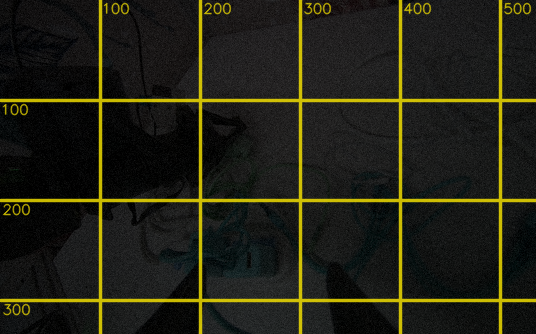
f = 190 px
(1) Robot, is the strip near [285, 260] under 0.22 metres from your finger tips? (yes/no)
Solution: Yes
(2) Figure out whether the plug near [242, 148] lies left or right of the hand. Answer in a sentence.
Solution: To grasp the plug near [242, 148], the jaws have to slide left.
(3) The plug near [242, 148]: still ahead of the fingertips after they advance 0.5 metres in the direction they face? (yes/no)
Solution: No
